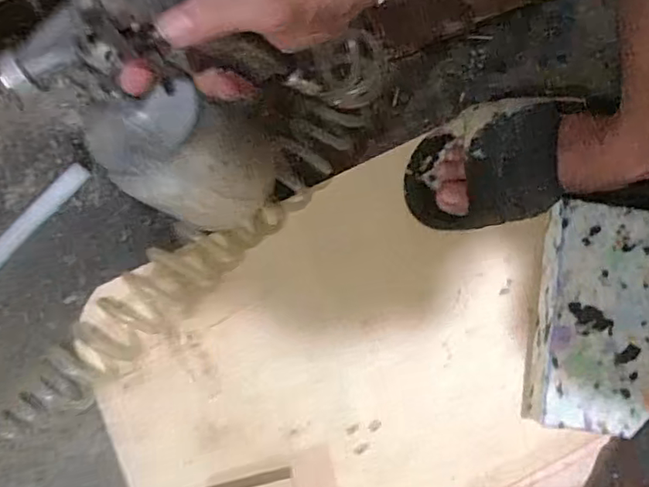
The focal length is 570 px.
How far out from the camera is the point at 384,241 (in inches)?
21.42

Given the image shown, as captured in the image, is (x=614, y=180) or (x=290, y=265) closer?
(x=614, y=180)

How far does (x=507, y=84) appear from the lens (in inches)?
22.99

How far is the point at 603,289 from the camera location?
453 millimetres

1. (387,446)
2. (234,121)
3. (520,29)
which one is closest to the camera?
(234,121)

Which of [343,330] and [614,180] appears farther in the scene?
[343,330]

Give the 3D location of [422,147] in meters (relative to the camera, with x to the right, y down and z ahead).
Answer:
(0.097, -0.093, 0.538)

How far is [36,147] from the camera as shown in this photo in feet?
2.02

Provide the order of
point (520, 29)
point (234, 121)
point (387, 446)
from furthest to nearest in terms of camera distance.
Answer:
point (520, 29) → point (387, 446) → point (234, 121)

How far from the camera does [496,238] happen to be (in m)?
0.53

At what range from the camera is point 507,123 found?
0.49 m

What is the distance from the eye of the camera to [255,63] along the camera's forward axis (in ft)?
1.30

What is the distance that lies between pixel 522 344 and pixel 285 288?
0.729 ft

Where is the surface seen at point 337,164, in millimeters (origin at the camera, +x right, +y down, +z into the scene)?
(16, -77, 556)

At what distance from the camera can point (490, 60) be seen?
1.936 feet

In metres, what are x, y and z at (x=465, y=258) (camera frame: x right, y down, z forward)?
(0.136, 0.015, 0.527)

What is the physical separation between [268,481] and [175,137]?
29.0cm

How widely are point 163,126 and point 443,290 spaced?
0.28 m

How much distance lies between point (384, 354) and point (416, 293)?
0.06m

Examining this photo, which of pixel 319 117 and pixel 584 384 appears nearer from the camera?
pixel 584 384

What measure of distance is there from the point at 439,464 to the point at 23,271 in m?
0.42

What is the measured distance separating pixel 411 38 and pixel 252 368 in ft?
1.21

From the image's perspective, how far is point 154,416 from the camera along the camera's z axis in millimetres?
517
